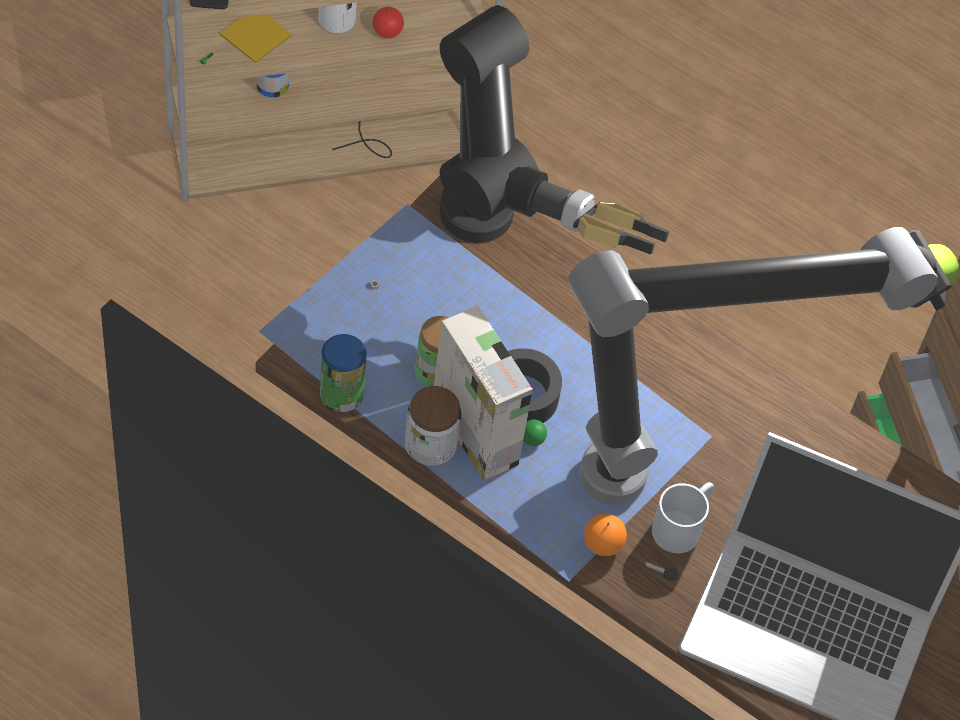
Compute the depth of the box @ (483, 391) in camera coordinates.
approximately 336 centimeters
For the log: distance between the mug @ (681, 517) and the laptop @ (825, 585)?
approximately 23 centimeters
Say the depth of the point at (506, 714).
approximately 312 centimeters
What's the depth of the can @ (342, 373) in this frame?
approximately 346 centimeters
